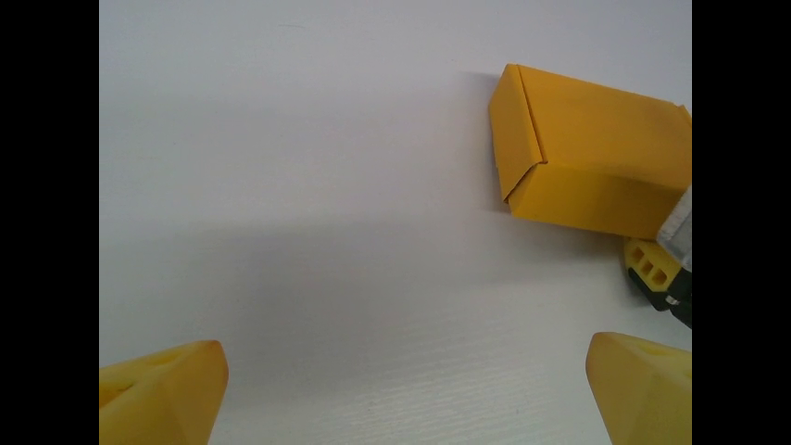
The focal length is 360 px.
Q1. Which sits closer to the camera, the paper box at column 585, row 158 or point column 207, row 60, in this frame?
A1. the paper box at column 585, row 158

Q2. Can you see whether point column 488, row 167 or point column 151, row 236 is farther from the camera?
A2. point column 488, row 167

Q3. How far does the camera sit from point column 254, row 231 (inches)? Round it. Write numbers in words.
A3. eight inches

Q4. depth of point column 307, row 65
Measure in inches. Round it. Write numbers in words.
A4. eleven inches

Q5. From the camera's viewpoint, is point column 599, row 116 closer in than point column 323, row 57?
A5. yes

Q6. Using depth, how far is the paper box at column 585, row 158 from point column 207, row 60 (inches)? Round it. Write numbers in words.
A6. ten inches

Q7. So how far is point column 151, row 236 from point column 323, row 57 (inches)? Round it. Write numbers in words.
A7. seven inches

